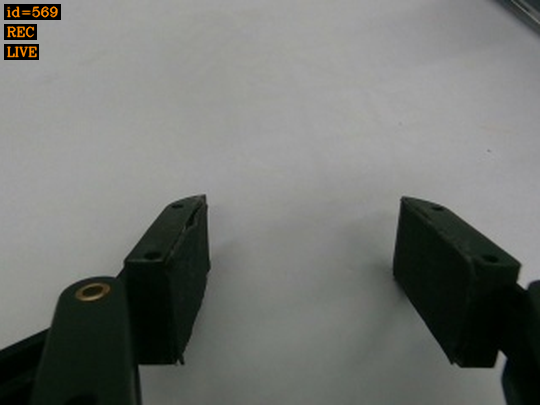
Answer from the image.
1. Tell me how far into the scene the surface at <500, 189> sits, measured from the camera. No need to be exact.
12 cm
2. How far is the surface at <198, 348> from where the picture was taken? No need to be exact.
10 cm
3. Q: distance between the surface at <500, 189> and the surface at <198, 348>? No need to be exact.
11 cm
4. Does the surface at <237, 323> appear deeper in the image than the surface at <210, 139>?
no
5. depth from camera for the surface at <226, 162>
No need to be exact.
13 cm
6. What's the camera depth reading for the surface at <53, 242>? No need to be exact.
11 cm
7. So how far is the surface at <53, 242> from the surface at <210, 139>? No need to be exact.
6 cm
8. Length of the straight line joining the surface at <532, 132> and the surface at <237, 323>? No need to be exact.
13 cm
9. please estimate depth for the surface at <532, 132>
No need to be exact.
14 cm
